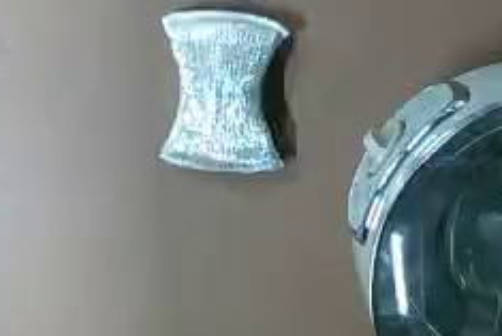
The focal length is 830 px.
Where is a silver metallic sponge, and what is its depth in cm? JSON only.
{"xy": [223, 48], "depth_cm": 60.6}
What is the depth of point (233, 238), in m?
0.640
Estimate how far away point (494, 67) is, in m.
0.553
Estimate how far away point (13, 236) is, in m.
0.655
